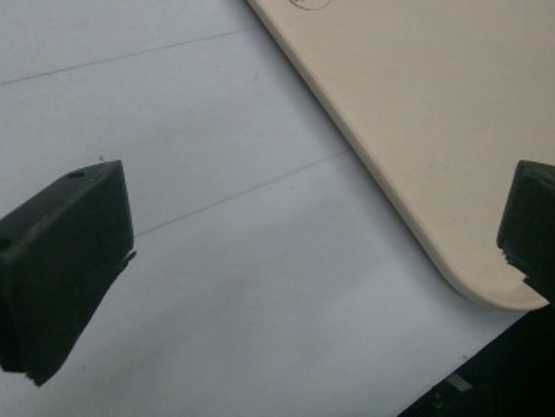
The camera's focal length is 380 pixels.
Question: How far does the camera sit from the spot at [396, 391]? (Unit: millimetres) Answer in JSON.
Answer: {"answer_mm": 149}

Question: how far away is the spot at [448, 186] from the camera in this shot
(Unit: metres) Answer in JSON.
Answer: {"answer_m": 0.189}

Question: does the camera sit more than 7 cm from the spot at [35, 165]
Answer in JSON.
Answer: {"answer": true}

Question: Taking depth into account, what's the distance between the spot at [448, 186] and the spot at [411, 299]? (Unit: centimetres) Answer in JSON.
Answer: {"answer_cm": 6.3}

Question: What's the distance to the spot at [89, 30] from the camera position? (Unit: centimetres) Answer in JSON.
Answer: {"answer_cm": 20.0}

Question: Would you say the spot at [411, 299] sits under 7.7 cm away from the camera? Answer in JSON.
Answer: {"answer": false}

